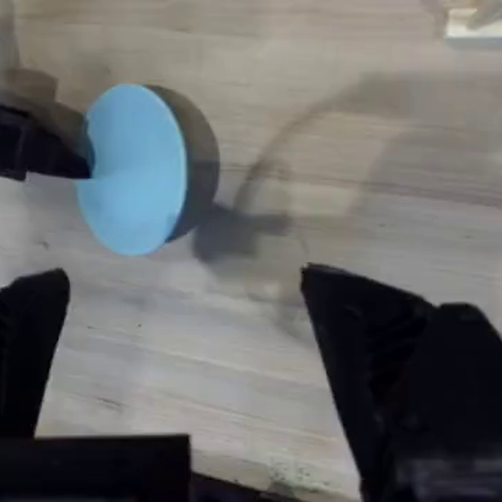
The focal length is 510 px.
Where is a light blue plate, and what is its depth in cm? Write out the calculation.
Position in the image: (134, 193)
Edges: (122, 254), (146, 88)
Apparent size = sqrt((146 - 122)^2 + (254 - 88)^2) = 168 px
Physical size: about 11.3 cm
Distance from the camera = focal length * physical size / apparent size = 510 * 11.3 / 168 = 34.3 cm
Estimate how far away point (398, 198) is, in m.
0.33
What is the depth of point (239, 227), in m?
0.36
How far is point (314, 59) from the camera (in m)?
0.33
